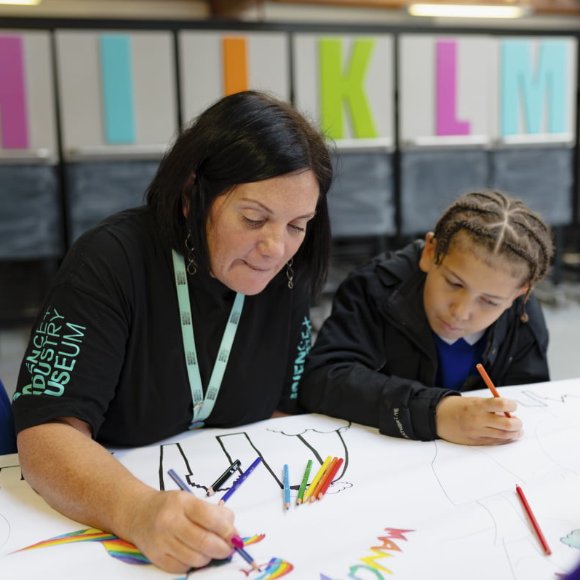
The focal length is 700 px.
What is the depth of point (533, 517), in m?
0.868
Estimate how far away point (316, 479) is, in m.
0.965
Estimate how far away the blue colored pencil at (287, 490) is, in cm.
93.6
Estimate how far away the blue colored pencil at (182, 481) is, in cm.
94.0
